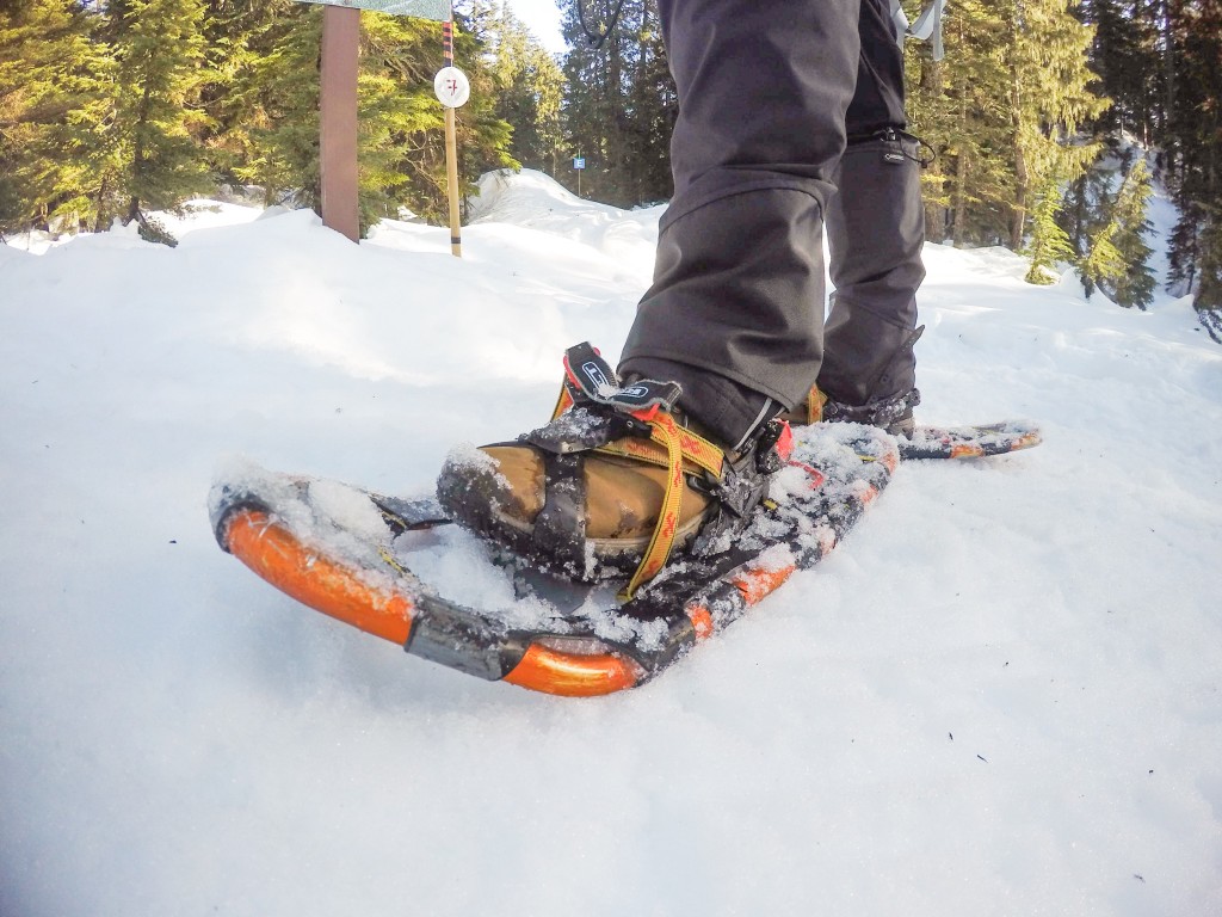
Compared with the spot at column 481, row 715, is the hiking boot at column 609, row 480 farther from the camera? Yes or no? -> yes
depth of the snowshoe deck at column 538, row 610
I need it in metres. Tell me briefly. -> 0.59 meters.
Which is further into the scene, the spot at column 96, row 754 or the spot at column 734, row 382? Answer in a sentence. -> The spot at column 734, row 382 lies farther out.
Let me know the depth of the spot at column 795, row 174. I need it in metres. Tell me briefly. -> About 0.68 meters.
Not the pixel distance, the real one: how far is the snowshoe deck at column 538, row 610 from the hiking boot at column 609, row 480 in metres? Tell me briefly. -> About 0.11 meters apart.
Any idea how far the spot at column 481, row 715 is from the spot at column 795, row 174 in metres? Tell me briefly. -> 0.50 meters or so.
